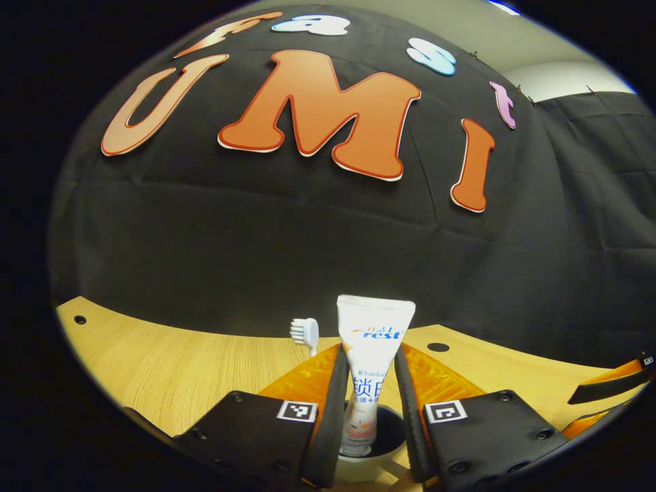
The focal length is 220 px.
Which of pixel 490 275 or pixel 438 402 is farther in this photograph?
pixel 490 275

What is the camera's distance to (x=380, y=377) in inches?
3.84

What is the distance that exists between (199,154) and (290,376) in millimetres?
417

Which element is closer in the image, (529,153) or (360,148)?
(360,148)

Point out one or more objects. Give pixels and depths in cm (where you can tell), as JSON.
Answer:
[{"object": "cup", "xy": [361, 465]}, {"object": "white toothpaste tube", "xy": [372, 354], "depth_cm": 10.6}]

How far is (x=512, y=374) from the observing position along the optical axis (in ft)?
0.734

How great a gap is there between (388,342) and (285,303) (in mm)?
332

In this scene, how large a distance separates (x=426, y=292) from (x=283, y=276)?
13.76 inches

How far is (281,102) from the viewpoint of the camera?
1.129 ft

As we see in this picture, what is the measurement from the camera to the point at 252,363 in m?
0.309

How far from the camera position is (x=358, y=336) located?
0.115 meters

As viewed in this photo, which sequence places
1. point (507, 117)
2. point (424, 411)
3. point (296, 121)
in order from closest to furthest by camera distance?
point (424, 411) → point (296, 121) → point (507, 117)

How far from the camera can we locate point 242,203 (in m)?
0.366

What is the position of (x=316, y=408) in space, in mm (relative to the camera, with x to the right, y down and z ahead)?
(-9, 71, 63)

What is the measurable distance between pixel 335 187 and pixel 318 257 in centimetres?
15.8

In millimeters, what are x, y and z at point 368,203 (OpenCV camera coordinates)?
(82, -101, 441)

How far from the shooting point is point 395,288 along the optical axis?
47.3cm

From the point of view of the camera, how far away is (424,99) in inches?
16.70
